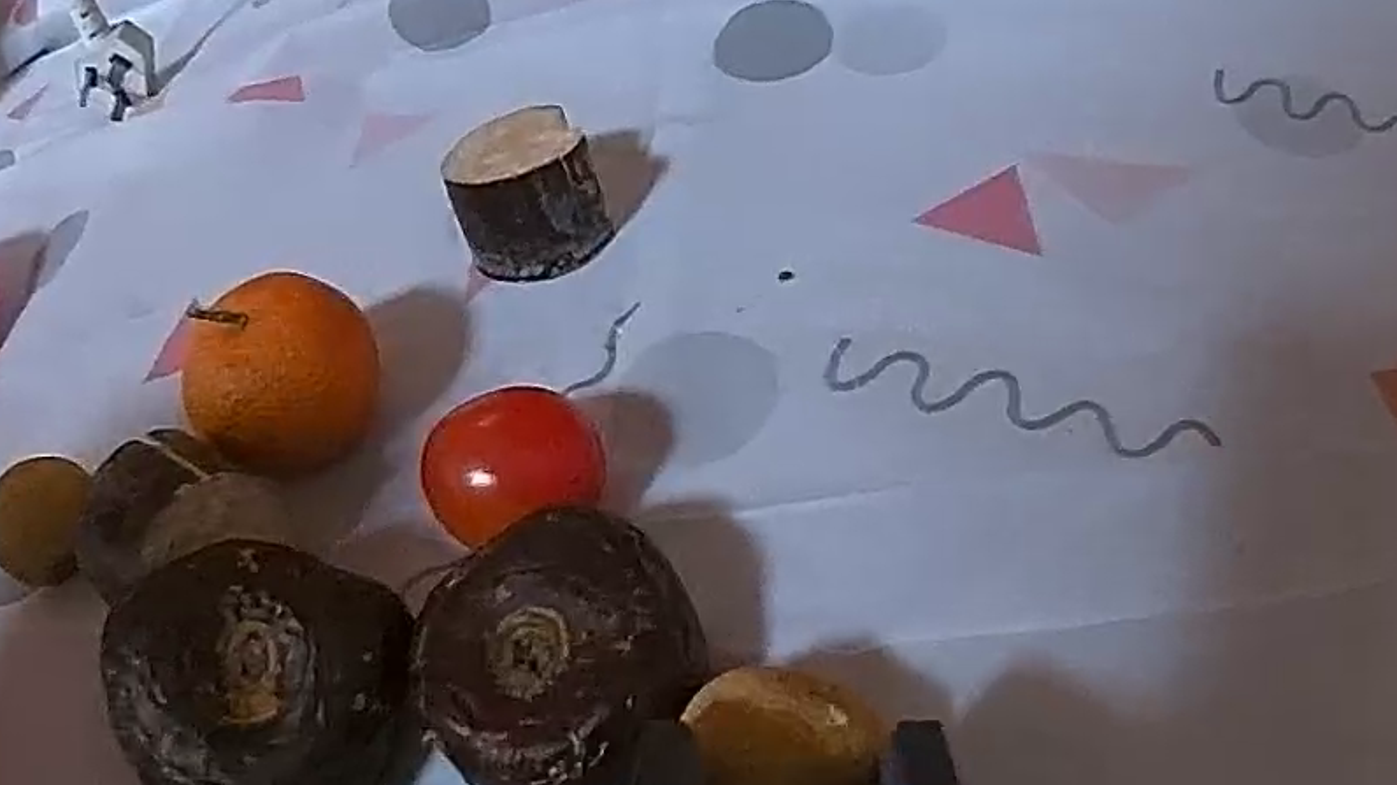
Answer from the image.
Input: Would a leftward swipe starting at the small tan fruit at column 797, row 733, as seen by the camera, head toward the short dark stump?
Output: yes
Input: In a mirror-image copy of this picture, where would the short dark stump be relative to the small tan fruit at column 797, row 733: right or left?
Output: right
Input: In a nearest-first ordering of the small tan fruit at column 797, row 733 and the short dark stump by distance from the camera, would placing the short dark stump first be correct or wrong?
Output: wrong
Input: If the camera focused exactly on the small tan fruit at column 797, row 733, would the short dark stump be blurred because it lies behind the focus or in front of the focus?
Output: behind the focus
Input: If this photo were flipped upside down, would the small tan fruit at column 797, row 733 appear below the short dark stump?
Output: no
